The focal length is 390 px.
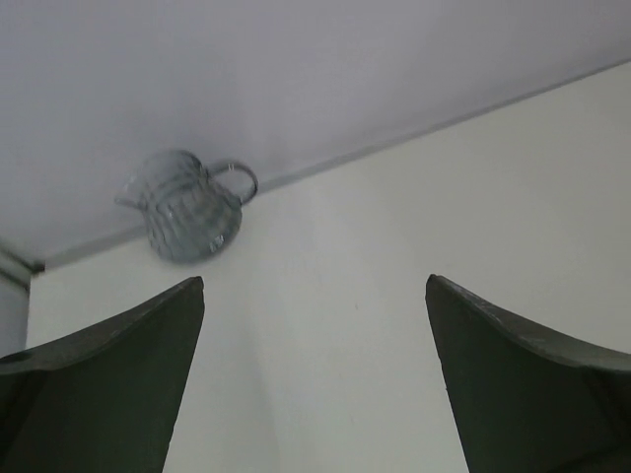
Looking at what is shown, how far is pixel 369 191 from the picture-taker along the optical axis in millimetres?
451

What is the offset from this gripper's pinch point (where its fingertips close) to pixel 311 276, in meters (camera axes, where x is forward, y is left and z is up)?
(0.254, 0.006, -0.021)

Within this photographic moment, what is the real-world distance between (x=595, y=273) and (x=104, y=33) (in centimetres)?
47.7

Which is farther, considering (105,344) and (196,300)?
(196,300)

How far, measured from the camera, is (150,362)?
103 millimetres

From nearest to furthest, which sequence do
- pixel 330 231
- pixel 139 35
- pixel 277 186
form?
pixel 139 35, pixel 330 231, pixel 277 186

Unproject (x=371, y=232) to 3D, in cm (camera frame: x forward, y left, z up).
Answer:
(42.2, -5.7, 0.8)

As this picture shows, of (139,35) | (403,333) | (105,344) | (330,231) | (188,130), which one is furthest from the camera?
(330,231)

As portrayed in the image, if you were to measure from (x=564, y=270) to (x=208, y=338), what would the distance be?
35.5 cm

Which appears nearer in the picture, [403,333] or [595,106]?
[403,333]

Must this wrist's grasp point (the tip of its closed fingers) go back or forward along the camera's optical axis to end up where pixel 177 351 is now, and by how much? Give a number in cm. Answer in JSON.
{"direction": "back", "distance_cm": 2.7}

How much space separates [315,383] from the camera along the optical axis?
1.138ft

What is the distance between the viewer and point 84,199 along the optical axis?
0.41 metres

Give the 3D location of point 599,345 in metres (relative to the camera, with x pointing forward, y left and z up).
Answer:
(0.333, -0.246, -0.092)

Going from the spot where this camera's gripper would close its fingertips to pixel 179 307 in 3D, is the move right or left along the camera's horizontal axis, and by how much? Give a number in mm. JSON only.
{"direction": "left", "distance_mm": 43}

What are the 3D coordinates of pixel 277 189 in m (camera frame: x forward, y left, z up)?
(0.470, 0.050, 0.061)

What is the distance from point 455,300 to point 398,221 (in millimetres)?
312

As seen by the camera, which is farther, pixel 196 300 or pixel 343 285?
pixel 343 285

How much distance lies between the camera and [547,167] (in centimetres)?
43.8

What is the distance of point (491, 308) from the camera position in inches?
4.28

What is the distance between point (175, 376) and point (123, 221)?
387 mm

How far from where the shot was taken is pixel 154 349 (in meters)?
0.10

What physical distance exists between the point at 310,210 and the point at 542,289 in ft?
0.83

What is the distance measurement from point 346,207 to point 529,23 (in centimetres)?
28.4

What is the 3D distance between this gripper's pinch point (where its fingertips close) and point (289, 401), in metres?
0.23

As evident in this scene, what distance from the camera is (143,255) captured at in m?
0.44

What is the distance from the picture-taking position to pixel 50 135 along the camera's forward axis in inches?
13.50
